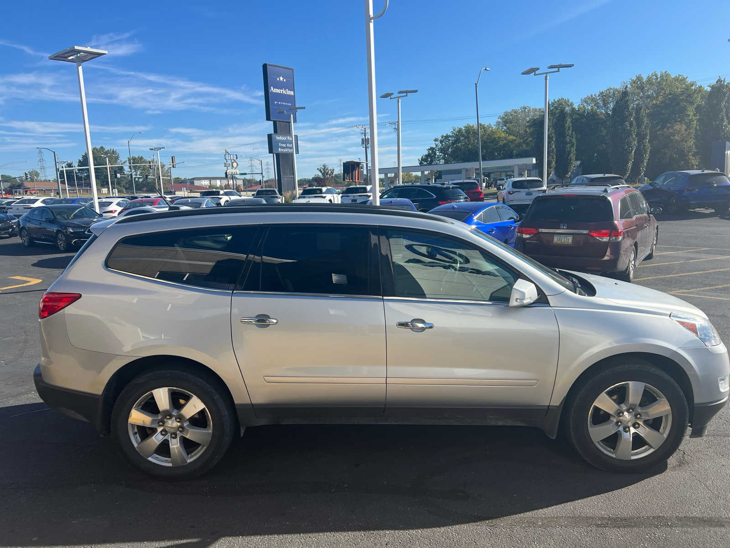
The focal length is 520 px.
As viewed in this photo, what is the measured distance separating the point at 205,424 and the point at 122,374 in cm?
66

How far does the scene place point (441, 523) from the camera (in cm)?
301

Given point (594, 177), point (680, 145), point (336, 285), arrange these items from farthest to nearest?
point (680, 145)
point (594, 177)
point (336, 285)

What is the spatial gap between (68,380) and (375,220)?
7.73ft

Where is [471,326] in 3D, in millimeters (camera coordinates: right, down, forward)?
(692, 341, 3365)

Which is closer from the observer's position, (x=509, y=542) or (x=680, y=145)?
(x=509, y=542)

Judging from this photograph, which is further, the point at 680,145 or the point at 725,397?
the point at 680,145

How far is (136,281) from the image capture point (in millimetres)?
3484

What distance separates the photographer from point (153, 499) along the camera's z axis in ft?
10.8

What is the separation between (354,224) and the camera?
3.58 meters

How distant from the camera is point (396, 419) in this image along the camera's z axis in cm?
354

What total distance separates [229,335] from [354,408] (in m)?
0.97

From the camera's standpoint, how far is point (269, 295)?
3.42 meters

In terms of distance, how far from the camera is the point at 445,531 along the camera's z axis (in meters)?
2.94

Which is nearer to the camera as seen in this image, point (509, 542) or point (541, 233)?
point (509, 542)

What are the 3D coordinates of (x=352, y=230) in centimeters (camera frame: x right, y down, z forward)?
(-9, -30, 358)

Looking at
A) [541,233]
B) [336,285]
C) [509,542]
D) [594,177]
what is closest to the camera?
[509,542]

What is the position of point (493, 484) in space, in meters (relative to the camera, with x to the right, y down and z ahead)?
(0.85, 1.39, 3.41)

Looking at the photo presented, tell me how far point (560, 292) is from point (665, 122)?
75.6 meters

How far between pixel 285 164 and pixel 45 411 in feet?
142

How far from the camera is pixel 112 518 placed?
3092mm

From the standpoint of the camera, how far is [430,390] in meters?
3.42

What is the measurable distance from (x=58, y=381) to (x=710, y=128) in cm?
8239
